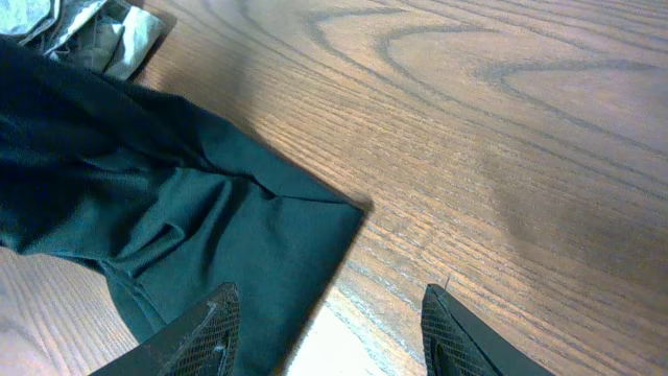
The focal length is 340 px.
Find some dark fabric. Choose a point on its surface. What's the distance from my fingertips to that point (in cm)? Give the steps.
Where the fingertips would meet: at (330, 310), depth ≈ 9.5 cm
Dark fabric: at (147, 194), depth ≈ 31.8 cm
Ahead = object depth − fingertip depth = 31.8 − 9.5 = 22.3 cm
Right of the fingertips ≈ -17.3 cm
Down from the fingertips ≈ -2.7 cm
Total distance = √(ahead² + right² + down²) = √(22.3² + (-17.3)² + (-2.7)²) = 28.4 cm
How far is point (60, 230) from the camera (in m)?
0.277
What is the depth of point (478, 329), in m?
0.070
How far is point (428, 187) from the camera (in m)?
0.262
